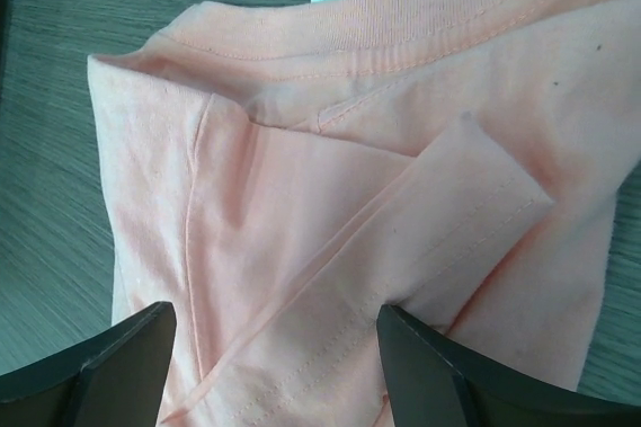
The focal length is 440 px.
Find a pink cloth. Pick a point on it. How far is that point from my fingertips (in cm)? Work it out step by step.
Where the fingertips would meet: at (273, 310), depth ≈ 14.9 cm
Pink cloth: at (424, 150), depth ≈ 13.7 cm
Ahead = object depth − fingertip depth = 13.7 − 14.9 = -1.2 cm
Right of the fingertips ≈ 4.7 cm
Down from the fingertips ≈ -5.1 cm
Distance = √(ahead² + right² + down²) = √((-1.2)² + 4.7² + (-5.1)²) = 7.0 cm
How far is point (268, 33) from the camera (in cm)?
17.0
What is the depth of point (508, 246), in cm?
12.4
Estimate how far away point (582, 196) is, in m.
0.115
